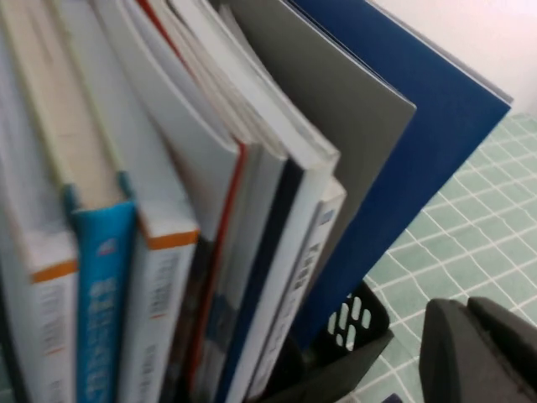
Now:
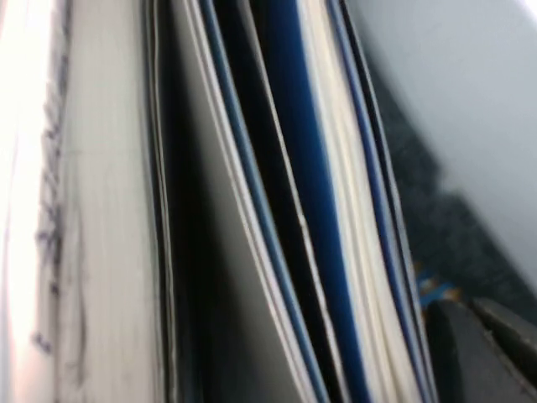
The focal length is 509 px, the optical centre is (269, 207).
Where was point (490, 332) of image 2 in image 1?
on the gripper
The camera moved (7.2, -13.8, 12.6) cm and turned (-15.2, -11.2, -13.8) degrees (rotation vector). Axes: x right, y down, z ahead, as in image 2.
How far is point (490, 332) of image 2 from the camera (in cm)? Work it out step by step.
In image 1: it moves with the camera, so can't triangulate
Estimated depth ≈ 9.7 cm
